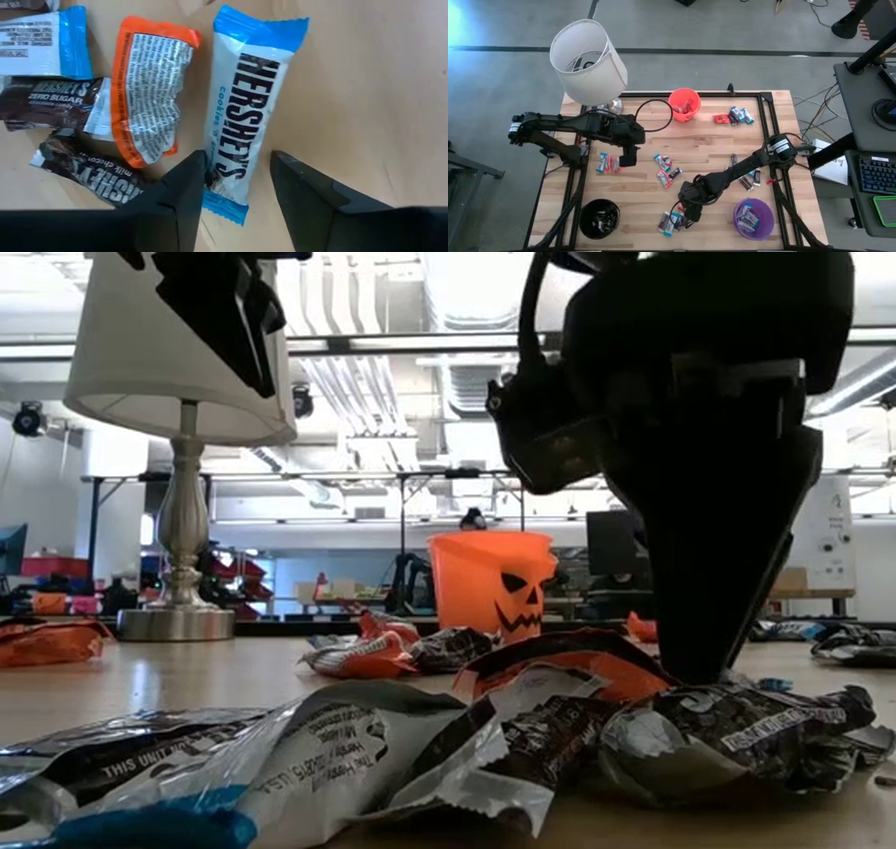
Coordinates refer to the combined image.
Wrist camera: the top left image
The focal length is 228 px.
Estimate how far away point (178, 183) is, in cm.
7.2
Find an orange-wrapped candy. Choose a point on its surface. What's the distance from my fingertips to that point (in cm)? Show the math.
Where the fingertips would meet: pixel (244, 163), depth ≈ 10.9 cm
Orange-wrapped candy: pixel (151, 91), depth ≈ 8.8 cm
Ahead = object depth - fingertip depth = 8.8 - 10.9 = -2.1 cm
Right of the fingertips ≈ -3.8 cm
Down from the fingertips ≈ -3.1 cm
Total distance = sqrt(ahead^2 + right^2 + down^2) = sqrt((-2.1)^2 + (-3.8)^2 + (-3.1)^2) = 5.3 cm
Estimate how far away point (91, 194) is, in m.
0.14
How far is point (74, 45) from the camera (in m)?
0.10
